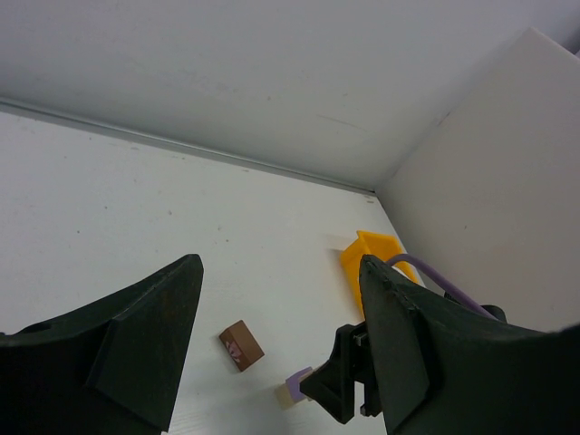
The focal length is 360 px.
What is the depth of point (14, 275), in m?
0.392
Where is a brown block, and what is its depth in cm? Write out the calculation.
Pixel: (238, 340)
Opposite edges: (229, 327), (253, 363)
Apparent span = √((253 - 229)² + (363 - 327)²) = 43 px
True span ≈ 5.6 cm
Distance = focal length · true span / apparent span = 360 · 5.6 / 43 = 46.9 cm
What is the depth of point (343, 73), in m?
0.686
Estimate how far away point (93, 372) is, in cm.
7.1
